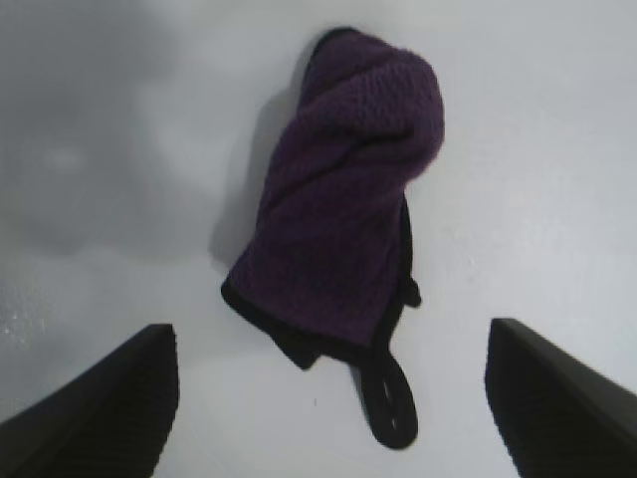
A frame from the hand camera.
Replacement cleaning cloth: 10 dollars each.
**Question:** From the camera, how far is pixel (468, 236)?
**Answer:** 7.3 inches

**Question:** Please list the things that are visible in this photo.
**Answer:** The photo shows a crumpled dark purple cloth with black edging and a loop, a pale surface, and two dark gripper fingers.

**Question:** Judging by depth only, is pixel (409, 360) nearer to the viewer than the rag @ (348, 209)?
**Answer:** no

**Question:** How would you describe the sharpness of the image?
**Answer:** Somewhat soft and slightly blurry.

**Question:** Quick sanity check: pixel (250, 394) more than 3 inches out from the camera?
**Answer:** yes

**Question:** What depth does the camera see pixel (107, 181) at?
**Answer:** 7.6 inches

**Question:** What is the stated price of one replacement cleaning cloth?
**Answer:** The stated price is 10 dollars.

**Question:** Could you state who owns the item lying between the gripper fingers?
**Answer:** The photo does not show who owns the item, so I cannot tell.

